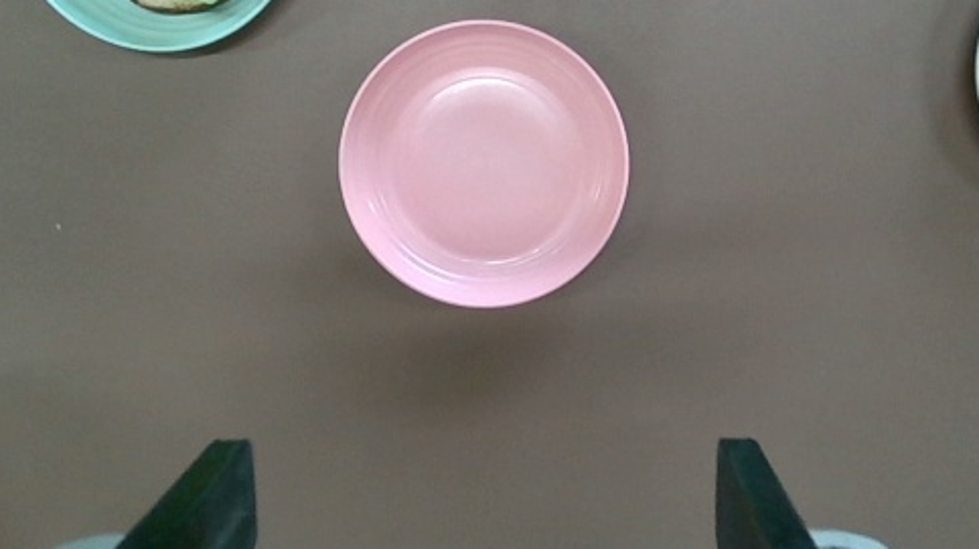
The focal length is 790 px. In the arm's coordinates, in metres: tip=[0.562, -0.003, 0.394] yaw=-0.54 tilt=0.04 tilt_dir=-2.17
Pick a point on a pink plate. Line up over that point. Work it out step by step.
Pink plate: pixel (483, 165)
Going straight down, the gripper lands at: (525, 175)
Gap right in the image: about -0.029 m
Gap up in the image: about 0.008 m
Image right, in the arm's axes = (cos(yaw), sin(yaw)) = (cos(-0.54), sin(-0.54)) = (0.858, -0.514)
Image up, in the arm's axes = (-sin(yaw), cos(yaw)) = (0.514, 0.858)
Move = gap right * image right + gap up * image up = -0.029 * (0.858, -0.514) + 0.008 * (0.514, 0.858) = (-0.021, 0.022) m
New position = tip + move = (0.562, -0.003) + (-0.021, 0.022) = (0.541, 0.019) m
Length of the move = sqrt((-0.021)^2 + 0.022^2) = 0.030 m
Already lined up (within 0.02 m)? 0.030 >= 0.02, so no
